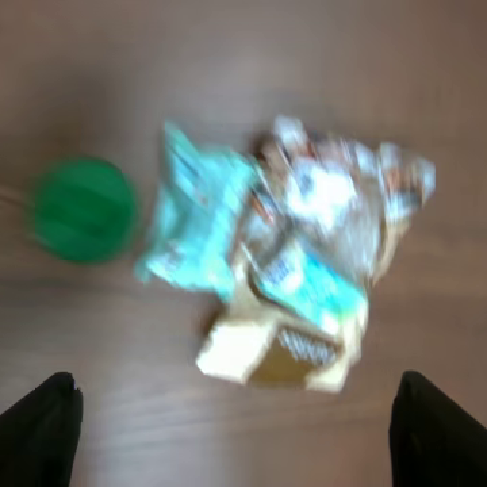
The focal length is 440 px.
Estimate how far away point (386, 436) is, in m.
0.449
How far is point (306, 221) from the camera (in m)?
0.350
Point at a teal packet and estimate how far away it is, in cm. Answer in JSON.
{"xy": [213, 175], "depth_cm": 32.1}
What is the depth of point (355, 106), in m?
0.368
